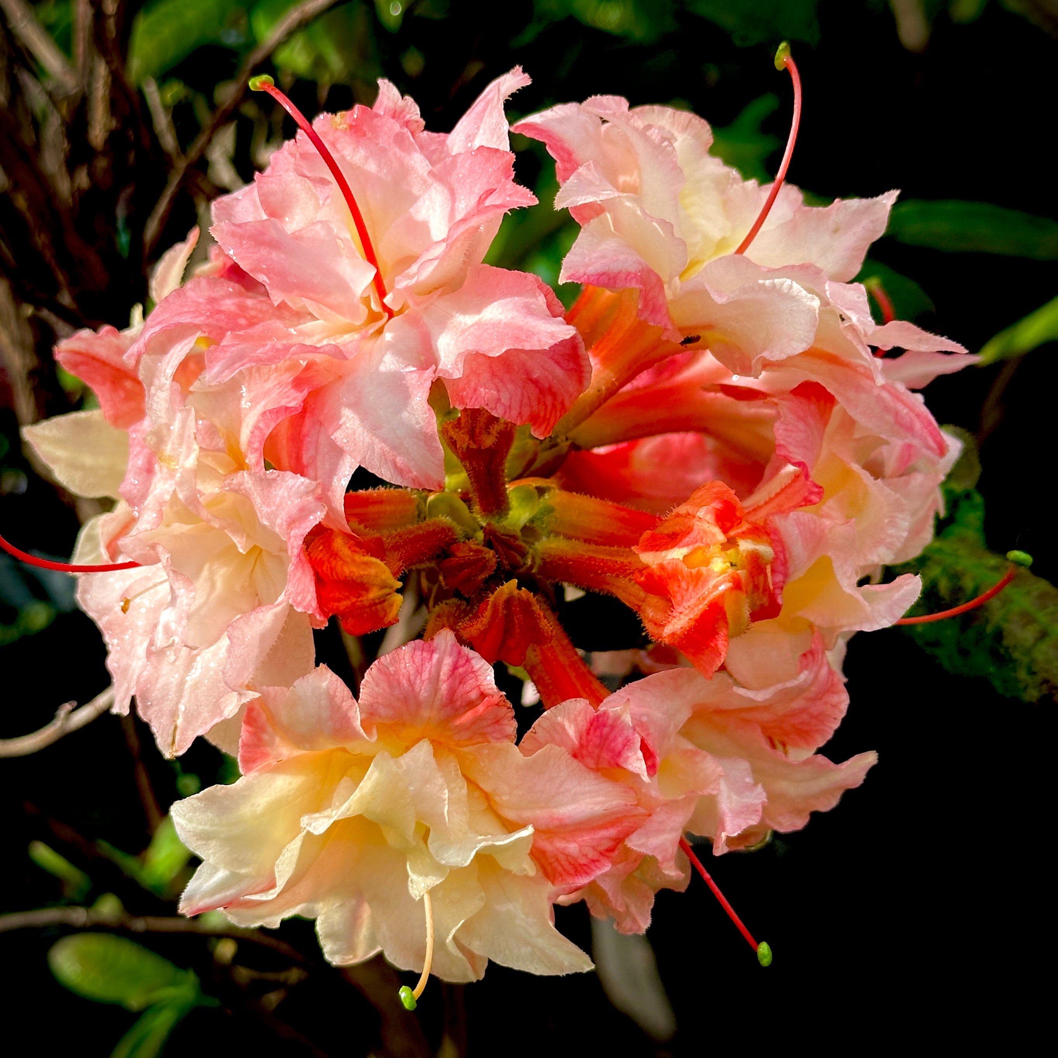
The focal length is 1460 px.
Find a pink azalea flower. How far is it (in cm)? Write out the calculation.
Pixel: (404, 819)
Edge pixels: (179, 803), (620, 841)
Apparent span = sqrt((620 - 179)^2 + (841 - 803)^2) = 443 px
Real span: about 5.1 cm
Depth = focal length * real span / apparent span = 1460 * 5.1 / 443 = 16.8 cm
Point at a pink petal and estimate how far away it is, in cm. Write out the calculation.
Pixel: (559, 808)
Edge pixels: (476, 749), (616, 851)
Apparent span = sqrt((616 - 476)^2 + (851 - 749)^2) = 173 px
Real span: about 2.0 cm
Depth = focal length * real span / apparent span = 1460 * 2.0 / 173 = 16.9 cm
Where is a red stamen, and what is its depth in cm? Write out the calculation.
Pixel: (335, 174)
Edge pixels: (265, 74), (392, 317)
Apparent span = sqrt((392 - 265)^2 + (317 - 74)^2) = 274 px
Real span: about 3.2 cm
Depth = focal length * real span / apparent span = 1460 * 3.2 / 274 = 17.1 cm
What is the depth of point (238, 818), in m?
0.166
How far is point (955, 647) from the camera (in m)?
0.228
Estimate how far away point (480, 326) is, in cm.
16.3
